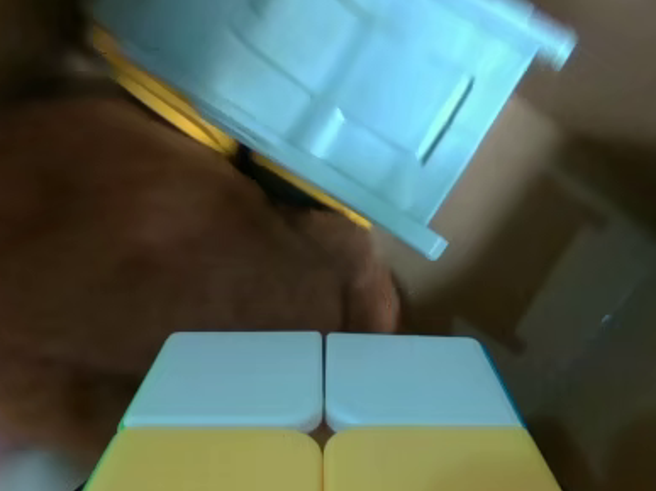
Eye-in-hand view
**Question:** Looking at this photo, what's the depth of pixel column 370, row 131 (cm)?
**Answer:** 10.7 centimeters

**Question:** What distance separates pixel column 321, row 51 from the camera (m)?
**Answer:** 0.104 meters

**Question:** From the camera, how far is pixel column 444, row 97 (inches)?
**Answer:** 4.1 inches

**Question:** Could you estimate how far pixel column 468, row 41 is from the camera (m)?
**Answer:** 0.102 meters

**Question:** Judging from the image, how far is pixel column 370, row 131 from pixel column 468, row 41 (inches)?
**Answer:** 0.9 inches

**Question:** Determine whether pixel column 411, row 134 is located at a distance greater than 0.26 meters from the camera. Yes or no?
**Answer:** No

